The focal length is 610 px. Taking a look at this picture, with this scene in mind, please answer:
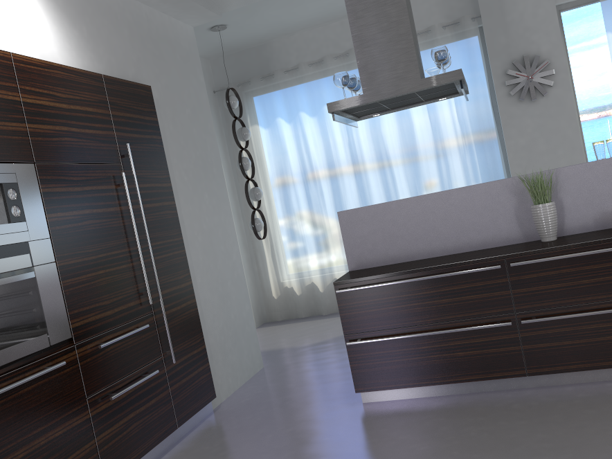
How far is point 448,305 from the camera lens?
388cm

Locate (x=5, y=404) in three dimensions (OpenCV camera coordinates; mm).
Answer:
(-1381, 804, 2790)

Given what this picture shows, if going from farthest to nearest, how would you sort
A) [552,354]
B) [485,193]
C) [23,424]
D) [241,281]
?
[241,281], [485,193], [552,354], [23,424]

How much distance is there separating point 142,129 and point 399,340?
230 cm

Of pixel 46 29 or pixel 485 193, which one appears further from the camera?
pixel 485 193

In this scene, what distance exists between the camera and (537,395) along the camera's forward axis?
369cm

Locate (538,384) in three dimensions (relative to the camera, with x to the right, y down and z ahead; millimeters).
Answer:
(1440, 962, 3825)

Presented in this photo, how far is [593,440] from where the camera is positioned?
2.97m

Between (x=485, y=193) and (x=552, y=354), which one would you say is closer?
(x=552, y=354)

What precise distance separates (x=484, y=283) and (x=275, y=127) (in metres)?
4.48

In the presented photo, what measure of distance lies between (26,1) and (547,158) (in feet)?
17.6

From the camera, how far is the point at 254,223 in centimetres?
664

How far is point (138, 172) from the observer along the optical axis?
4199mm

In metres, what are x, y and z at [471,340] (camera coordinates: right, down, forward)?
(1.03, 0.69, 3.86)

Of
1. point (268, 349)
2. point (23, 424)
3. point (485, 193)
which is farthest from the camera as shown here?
point (268, 349)

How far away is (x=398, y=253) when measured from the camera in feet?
14.5

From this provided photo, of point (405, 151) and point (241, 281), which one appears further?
point (405, 151)

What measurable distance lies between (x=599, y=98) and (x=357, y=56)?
369 centimetres

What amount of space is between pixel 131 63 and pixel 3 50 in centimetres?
127

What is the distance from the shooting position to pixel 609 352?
3.63m

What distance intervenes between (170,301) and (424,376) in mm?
1796

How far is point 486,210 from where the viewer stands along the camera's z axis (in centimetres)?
422

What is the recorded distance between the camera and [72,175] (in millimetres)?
3532
